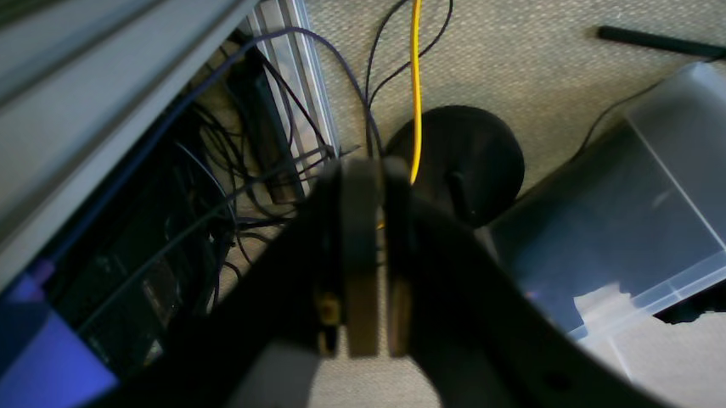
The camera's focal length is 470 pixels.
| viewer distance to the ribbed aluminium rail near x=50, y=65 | 0.179 meters. |
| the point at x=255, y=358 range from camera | 0.063 meters. |
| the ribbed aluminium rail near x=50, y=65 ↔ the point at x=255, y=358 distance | 0.171 meters. |
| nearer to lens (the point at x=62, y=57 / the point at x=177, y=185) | The point at x=62, y=57. |
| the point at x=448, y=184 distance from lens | 0.704 meters. |
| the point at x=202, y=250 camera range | 0.685 meters. |
